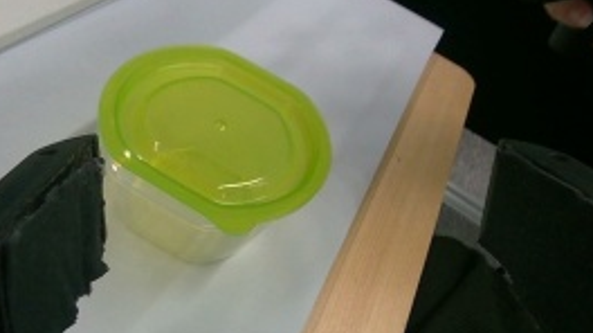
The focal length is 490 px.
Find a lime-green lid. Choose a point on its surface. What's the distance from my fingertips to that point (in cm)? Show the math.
Where the fingertips would meet: pixel (291, 181), depth ≈ 11.4 cm
Lime-green lid: pixel (212, 129), depth ≈ 21.8 cm
Forward = object depth - fingertip depth = 21.8 - 11.4 = 10.4 cm
Right of the fingertips ≈ -2.6 cm
Down from the fingertips ≈ -1.6 cm
Distance = √(forward² + right² + down²) = √(10.4² + (-2.6)² + (-1.6)²) = 10.8 cm
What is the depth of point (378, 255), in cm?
30.1
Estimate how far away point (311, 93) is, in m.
0.36
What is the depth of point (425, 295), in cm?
31.4
